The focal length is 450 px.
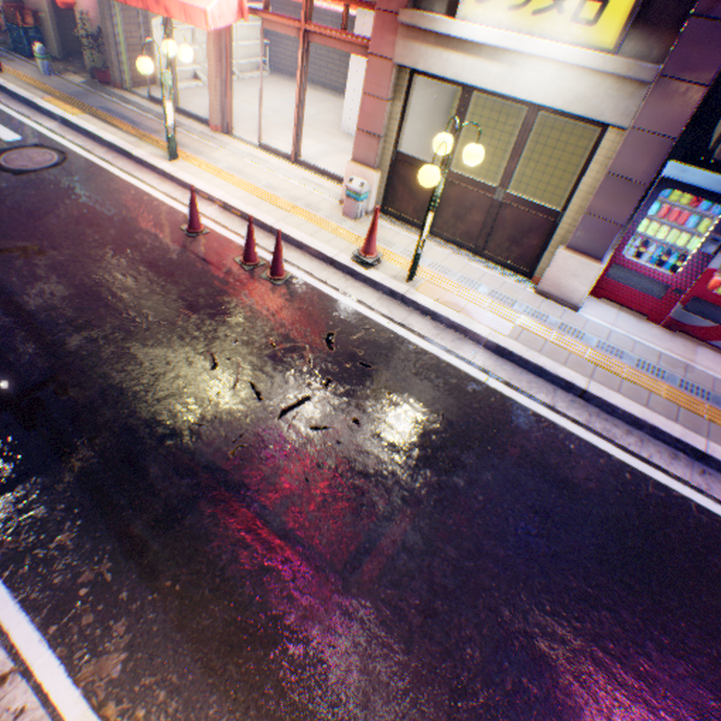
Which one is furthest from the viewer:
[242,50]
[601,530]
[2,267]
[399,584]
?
[242,50]

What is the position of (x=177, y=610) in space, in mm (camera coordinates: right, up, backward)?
(-1494, -1999, -3717)

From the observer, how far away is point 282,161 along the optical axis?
9.82 m

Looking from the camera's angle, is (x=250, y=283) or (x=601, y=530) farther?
(x=250, y=283)

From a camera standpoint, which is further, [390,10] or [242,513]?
[390,10]

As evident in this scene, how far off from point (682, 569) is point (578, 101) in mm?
5475

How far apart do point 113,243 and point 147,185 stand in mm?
2214

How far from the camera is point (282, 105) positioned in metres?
12.8

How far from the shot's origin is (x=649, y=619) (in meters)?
4.45

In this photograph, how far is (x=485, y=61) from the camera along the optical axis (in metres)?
6.14

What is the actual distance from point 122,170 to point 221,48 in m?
3.45

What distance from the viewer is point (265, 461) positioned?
478 centimetres

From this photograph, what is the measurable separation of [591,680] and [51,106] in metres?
14.2

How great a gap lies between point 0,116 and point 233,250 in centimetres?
792

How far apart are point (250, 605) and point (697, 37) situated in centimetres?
733

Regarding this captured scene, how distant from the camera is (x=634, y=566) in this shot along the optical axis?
15.7ft

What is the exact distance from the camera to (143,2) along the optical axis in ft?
26.5

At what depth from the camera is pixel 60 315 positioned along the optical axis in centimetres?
567

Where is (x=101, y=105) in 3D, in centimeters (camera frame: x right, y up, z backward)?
(-667, 657, -1061)

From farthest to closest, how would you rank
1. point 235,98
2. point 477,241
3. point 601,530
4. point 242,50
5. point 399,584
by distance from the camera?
point 242,50
point 235,98
point 477,241
point 601,530
point 399,584

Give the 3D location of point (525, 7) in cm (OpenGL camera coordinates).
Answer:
(209, 451, -562)

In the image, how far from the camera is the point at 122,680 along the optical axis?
3.35 m
